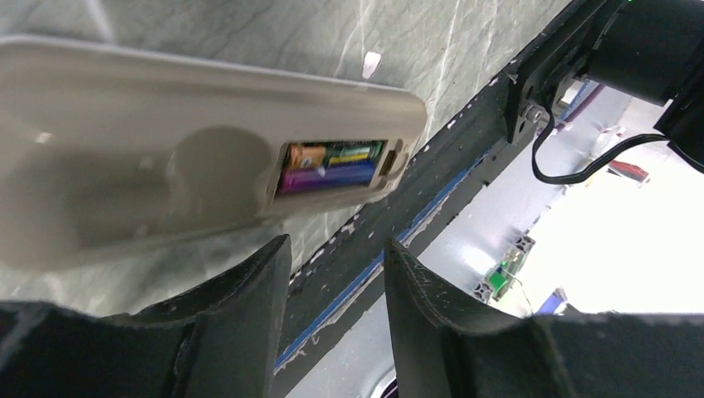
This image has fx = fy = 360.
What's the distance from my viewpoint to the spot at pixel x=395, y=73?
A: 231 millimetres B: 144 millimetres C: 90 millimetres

B: 144 millimetres

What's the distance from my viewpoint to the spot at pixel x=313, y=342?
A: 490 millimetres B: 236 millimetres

B: 236 millimetres

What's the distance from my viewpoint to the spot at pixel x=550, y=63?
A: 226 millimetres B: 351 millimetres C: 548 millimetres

A: 226 millimetres

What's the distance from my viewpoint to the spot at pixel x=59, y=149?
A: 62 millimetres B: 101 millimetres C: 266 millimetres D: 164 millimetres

A: 62 millimetres

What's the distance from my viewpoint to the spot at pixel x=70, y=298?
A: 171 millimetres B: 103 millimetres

B: 103 millimetres

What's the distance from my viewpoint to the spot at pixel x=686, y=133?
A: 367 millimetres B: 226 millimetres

B: 226 millimetres

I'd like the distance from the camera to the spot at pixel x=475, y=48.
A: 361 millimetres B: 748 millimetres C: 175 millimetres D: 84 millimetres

C: 175 millimetres

